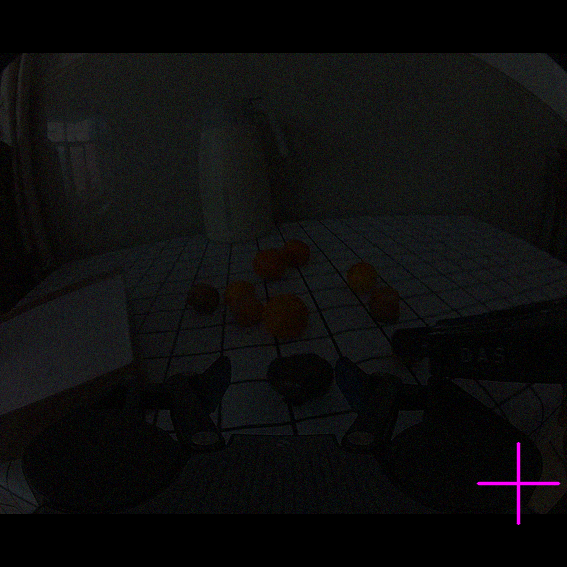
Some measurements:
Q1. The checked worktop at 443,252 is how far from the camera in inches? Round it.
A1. 15 inches

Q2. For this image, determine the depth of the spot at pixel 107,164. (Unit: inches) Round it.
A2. 18 inches

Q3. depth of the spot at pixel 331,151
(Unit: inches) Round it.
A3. 21 inches

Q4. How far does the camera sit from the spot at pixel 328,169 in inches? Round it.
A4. 22 inches

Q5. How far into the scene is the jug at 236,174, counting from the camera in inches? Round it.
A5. 16 inches

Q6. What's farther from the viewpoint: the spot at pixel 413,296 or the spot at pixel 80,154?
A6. the spot at pixel 80,154

